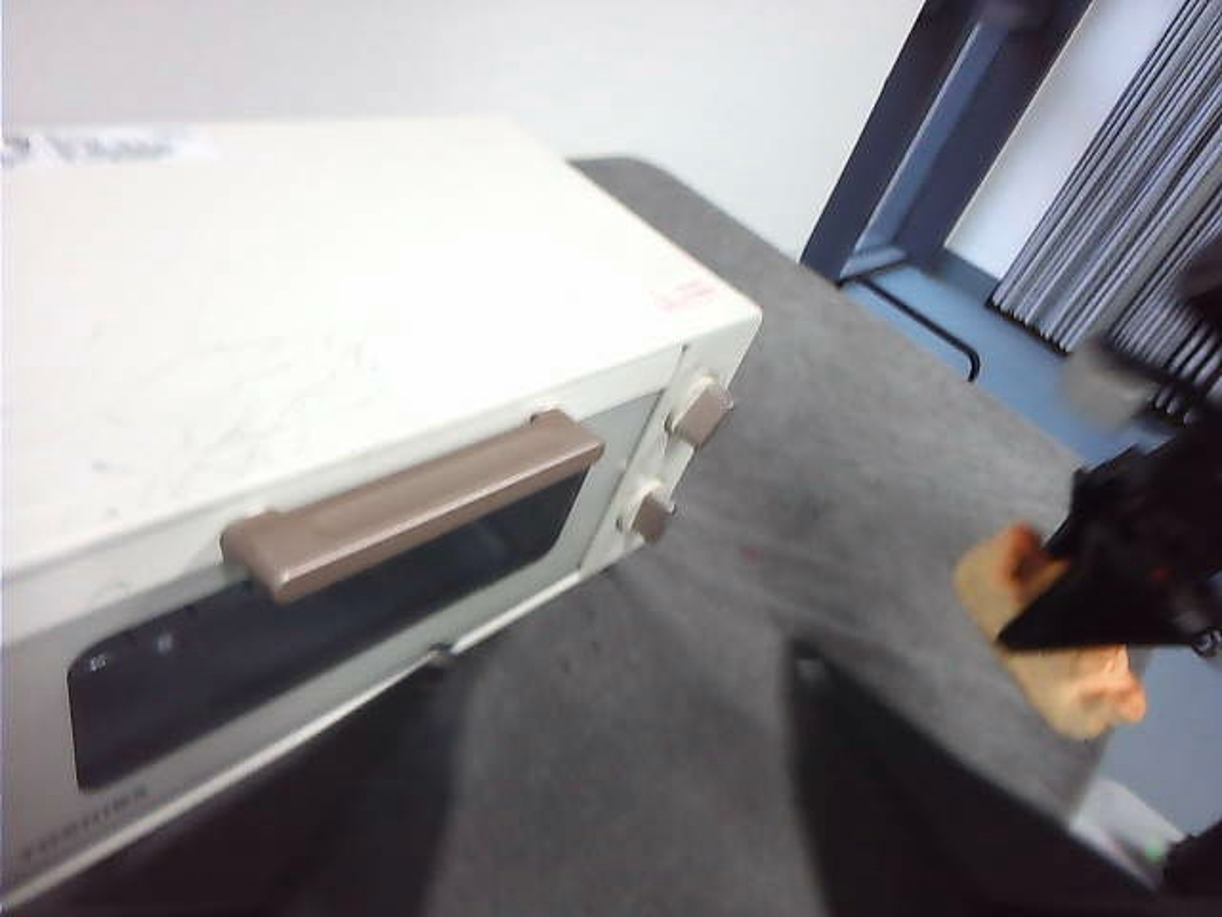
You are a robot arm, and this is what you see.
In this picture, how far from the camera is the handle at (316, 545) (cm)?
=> 24.7 centimetres
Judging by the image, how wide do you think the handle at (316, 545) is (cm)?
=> 2.4 centimetres
